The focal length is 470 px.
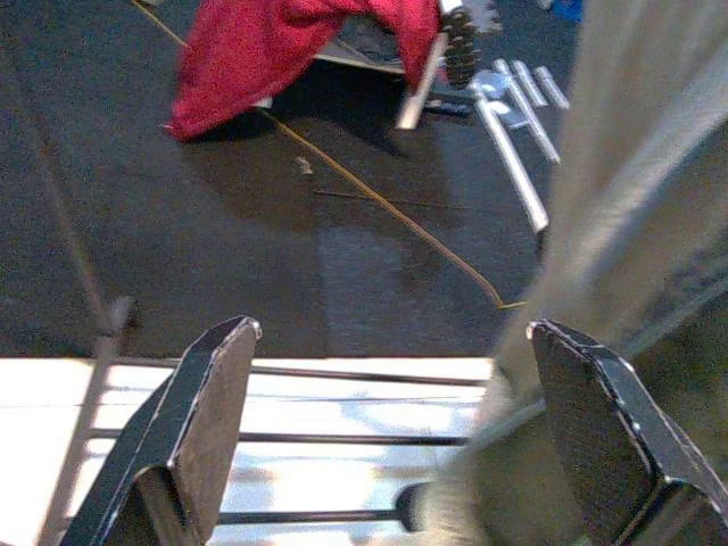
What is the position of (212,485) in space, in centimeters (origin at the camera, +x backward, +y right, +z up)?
(-7.9, -2.7, -3.8)

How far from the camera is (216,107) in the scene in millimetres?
1041

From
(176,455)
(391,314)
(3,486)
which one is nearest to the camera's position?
(176,455)

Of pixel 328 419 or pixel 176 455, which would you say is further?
pixel 328 419

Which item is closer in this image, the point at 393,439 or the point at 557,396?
the point at 557,396

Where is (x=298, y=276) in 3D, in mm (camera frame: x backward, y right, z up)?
(-883, -131, -16)

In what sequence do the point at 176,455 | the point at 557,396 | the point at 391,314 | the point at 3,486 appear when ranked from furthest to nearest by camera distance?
the point at 391,314 → the point at 3,486 → the point at 557,396 → the point at 176,455

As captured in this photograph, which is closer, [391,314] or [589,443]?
[589,443]

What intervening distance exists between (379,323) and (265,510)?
0.36m

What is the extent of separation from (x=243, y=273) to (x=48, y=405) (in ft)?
1.18

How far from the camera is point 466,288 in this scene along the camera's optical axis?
3.147 ft

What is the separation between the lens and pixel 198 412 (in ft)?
0.24

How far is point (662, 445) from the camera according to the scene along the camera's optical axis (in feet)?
0.23

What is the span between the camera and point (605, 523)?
0.259ft

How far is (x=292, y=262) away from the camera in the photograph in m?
0.90

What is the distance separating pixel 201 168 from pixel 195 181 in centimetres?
4.1

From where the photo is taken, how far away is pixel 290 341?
80.4 centimetres

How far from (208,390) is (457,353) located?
824mm

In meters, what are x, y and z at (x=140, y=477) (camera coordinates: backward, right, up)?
(-0.063, -0.031, -0.029)

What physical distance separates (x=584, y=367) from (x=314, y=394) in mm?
723

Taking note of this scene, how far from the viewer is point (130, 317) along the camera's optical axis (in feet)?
2.43

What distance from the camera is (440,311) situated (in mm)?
910

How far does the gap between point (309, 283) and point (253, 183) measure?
0.930ft
